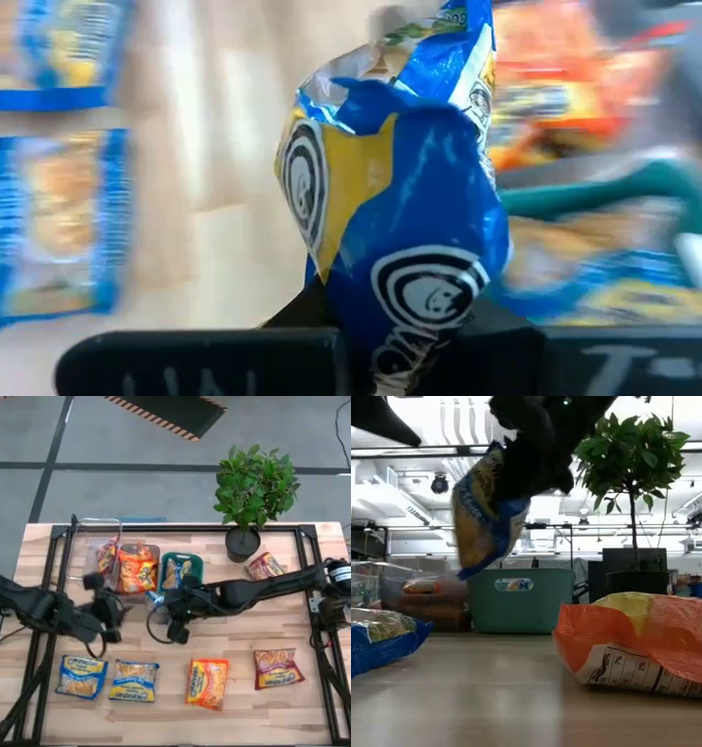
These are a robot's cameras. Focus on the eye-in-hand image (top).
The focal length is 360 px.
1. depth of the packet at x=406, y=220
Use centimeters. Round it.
6 centimeters
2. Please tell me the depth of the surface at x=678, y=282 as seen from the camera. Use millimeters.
192 millimeters
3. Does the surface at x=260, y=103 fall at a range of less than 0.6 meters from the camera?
yes
